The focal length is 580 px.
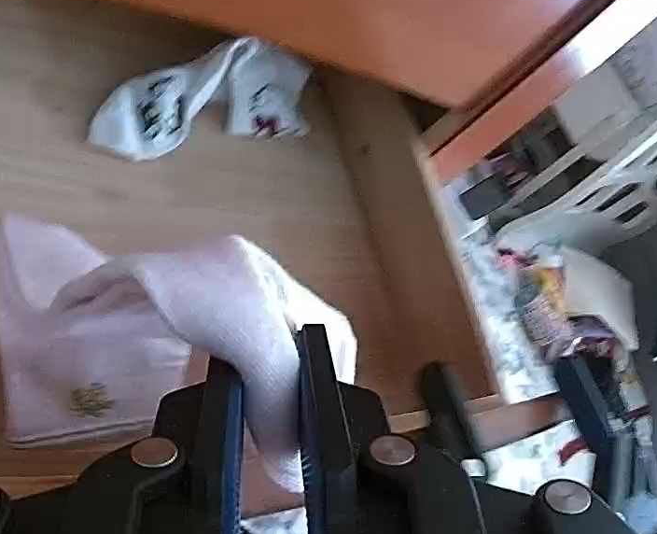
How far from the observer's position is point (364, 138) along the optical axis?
0.406 meters

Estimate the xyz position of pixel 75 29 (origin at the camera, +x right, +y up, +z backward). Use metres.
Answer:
(-0.157, 0.146, -0.309)

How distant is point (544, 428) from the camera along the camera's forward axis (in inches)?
10.53

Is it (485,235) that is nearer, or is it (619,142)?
(619,142)

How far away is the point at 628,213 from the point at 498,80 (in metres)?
0.762

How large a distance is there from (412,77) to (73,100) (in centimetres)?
19.4

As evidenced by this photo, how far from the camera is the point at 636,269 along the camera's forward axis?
0.981 metres

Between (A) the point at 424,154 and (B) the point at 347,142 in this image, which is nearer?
(A) the point at 424,154

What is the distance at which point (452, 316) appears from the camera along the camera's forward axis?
340mm

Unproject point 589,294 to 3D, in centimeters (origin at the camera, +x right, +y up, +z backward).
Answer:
(43.5, -5.5, -88.6)

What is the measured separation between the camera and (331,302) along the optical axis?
35.2 cm

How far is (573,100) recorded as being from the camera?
793 mm

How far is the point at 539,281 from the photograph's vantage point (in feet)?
2.723

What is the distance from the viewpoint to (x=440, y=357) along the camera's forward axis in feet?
1.132

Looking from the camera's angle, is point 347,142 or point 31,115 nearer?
point 31,115

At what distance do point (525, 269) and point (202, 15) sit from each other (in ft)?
2.419

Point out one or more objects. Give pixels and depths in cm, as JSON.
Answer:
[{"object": "pink sock", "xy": [115, 347], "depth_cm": 13.6}, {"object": "white cartoon-print sock", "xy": [190, 107], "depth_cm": 32.4}]

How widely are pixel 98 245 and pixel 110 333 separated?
0.148 m
